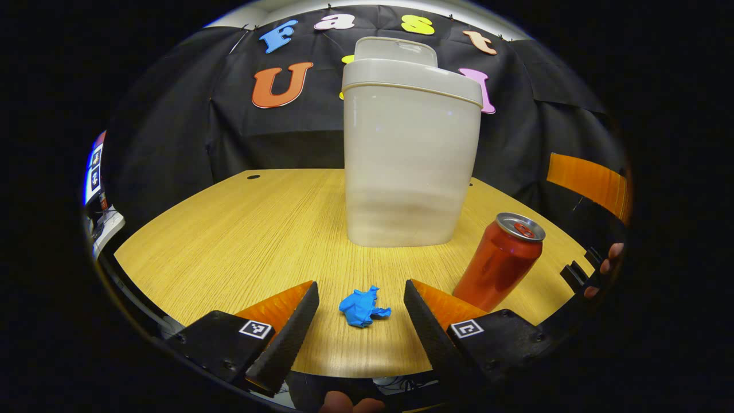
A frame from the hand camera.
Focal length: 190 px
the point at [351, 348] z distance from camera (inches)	4.5
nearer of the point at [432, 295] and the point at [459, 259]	point at [432, 295]
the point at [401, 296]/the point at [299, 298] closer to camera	point at [299, 298]
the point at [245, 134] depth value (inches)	23.5
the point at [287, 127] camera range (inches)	24.0
